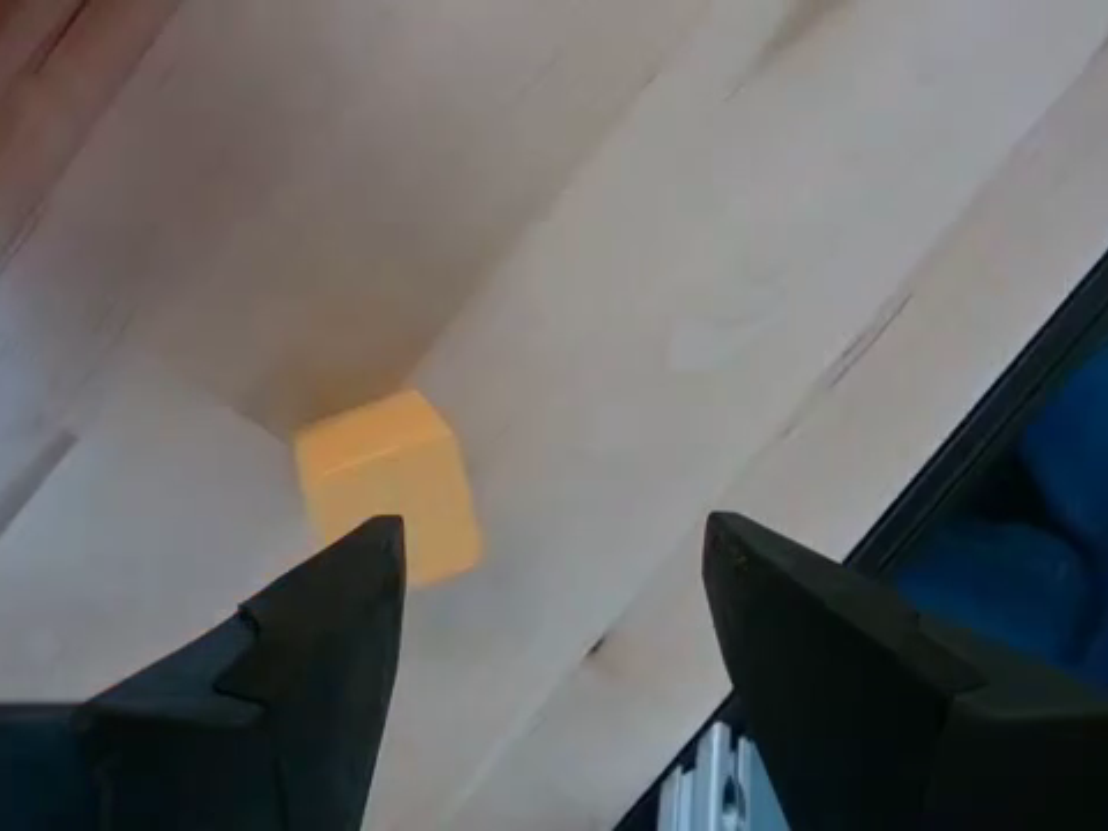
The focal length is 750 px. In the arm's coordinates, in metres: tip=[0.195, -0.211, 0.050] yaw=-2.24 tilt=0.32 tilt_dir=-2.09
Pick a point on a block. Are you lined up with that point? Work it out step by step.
Block: pixel (382, 465)
Spot straight below the gripper: (451, 425)
Offset right in the image ≈ -0.022 m
Offset up in the image ≈ 0.005 m (as if seen from straight overhead; perspective puts the point's pixel below the landing spot)
Image right, in the arm's axes = (cos(yaw), sin(yaw)) = (cos(-2.24), sin(-2.24)) = (-0.620, -0.784)
Image up, in the arm's axes = (-sin(yaw), cos(yaw)) = (0.784, -0.620)
Move = offset right * image right + offset up * image up = -0.022 * (-0.620, -0.784) + 0.005 * (0.784, -0.620) = (0.018, 0.014) m
Target = tip + move = (0.195, -0.211) + (0.018, 0.014) = (0.213, -0.197) m
Length of the move = sqrt(0.018^2 + 0.014^2) = 0.023 m
Lined up (within 0.02 m)? 0.023 >= 0.02, so no
